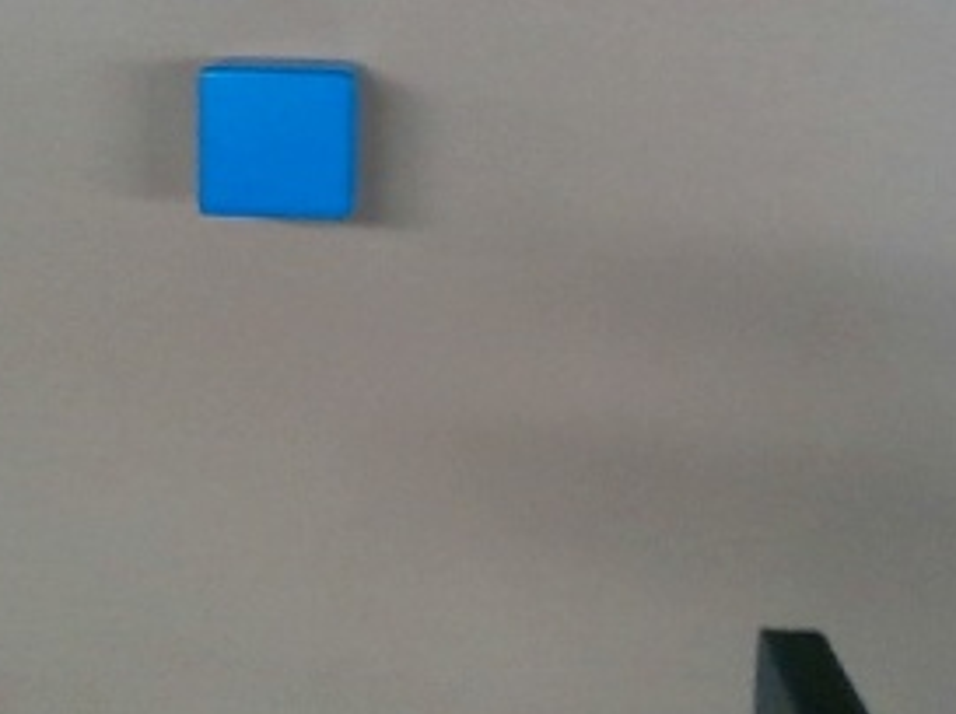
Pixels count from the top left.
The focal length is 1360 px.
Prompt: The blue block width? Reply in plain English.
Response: Best guess: 0.057 m.

